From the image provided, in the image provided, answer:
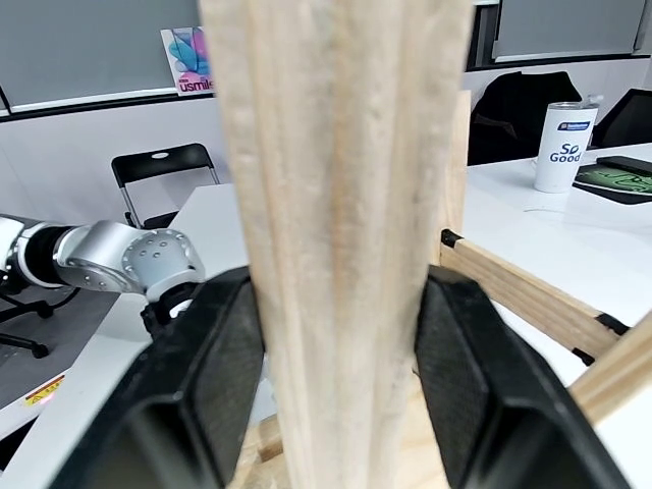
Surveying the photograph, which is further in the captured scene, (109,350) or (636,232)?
(636,232)

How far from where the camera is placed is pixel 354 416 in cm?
9.2

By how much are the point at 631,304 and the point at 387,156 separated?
447mm

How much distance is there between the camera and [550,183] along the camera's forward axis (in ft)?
2.16

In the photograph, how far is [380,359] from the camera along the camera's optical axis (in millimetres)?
82

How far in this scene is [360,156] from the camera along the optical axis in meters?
0.06

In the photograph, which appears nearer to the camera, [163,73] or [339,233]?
[339,233]

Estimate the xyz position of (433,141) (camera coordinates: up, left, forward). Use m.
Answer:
(0.024, -0.020, 0.063)

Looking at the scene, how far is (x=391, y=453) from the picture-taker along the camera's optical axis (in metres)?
0.11

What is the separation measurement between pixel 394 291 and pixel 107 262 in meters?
0.29

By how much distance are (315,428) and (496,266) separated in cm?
14.6

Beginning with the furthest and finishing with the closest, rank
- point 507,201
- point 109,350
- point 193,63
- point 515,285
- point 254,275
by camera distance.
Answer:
1. point 193,63
2. point 507,201
3. point 109,350
4. point 515,285
5. point 254,275

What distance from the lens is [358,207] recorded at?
0.208ft

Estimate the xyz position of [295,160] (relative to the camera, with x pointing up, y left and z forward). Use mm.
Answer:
(19, 7, 61)

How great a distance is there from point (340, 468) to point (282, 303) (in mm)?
69

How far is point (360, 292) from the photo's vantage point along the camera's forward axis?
7.2 cm

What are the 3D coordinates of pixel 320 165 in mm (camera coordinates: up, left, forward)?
(18, 2, 61)

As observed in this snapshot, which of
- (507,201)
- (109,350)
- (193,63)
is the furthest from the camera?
(193,63)

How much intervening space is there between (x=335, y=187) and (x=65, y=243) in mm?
351

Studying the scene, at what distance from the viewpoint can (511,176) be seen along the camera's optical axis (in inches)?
30.75

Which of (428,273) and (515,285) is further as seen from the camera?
(515,285)

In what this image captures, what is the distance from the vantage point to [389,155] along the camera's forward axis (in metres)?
0.06

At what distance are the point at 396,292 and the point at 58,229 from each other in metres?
0.39
